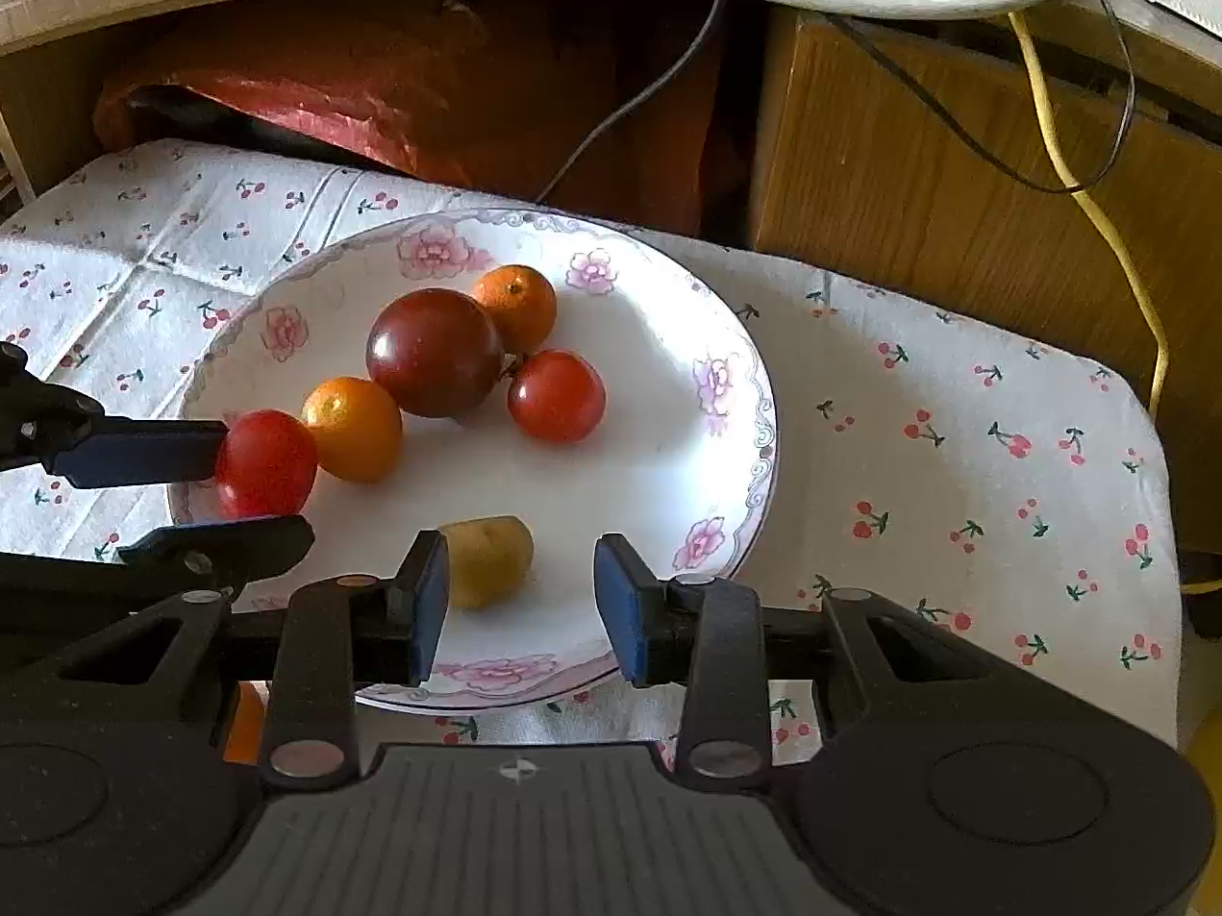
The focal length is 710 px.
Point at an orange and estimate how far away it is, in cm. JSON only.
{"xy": [350, 417], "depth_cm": 20.1}
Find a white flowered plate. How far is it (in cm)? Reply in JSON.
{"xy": [675, 469], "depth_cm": 21.2}
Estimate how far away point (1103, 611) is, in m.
0.166
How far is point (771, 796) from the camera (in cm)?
5.0
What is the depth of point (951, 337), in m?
0.237
